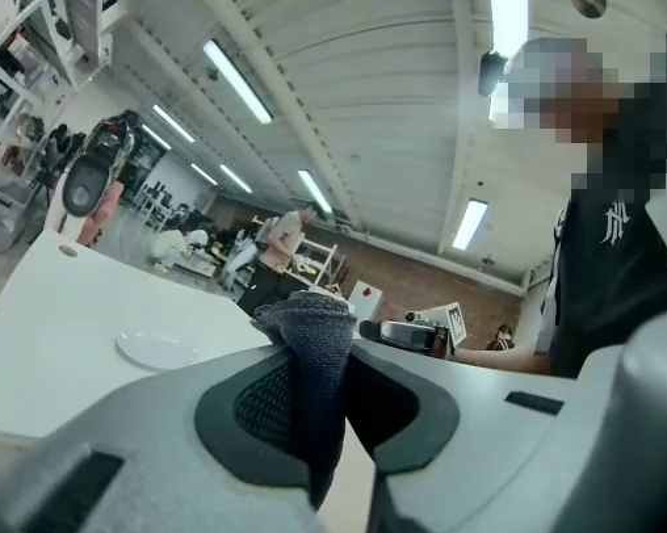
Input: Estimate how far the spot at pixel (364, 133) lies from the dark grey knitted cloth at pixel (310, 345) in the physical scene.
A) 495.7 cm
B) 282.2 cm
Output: B
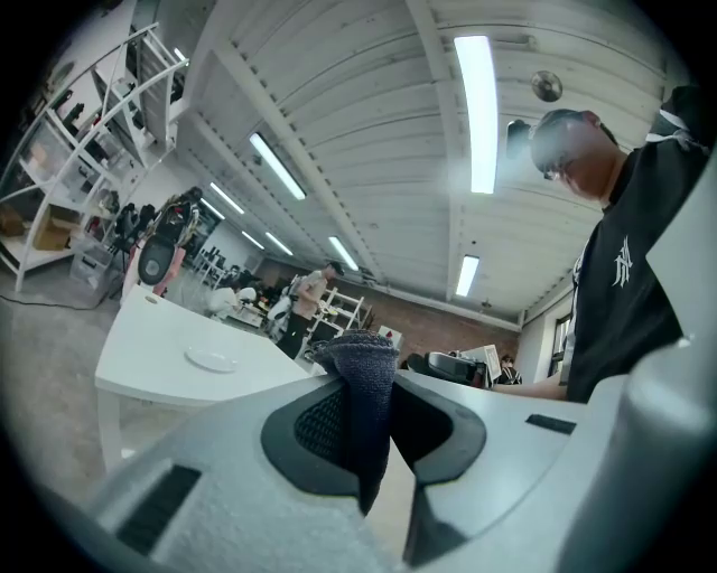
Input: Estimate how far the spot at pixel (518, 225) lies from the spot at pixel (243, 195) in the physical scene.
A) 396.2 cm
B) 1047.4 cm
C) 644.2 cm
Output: C
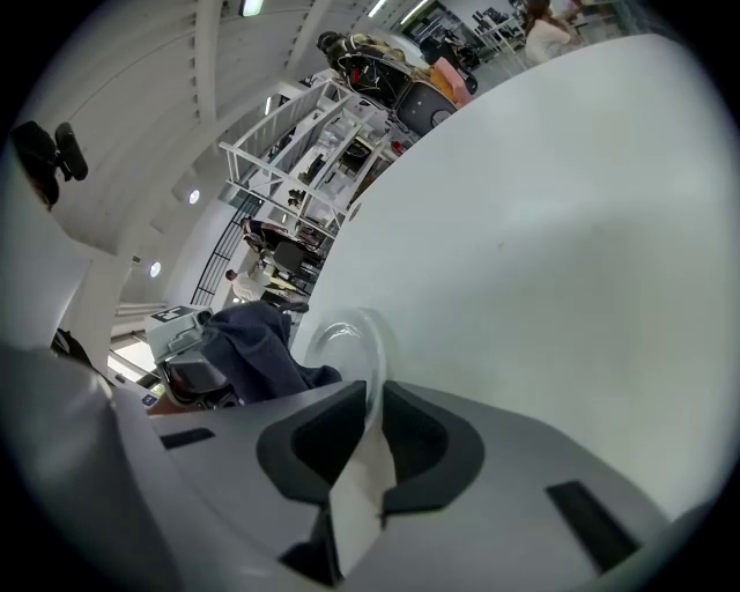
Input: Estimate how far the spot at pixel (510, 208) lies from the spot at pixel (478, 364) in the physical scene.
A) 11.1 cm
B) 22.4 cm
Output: A
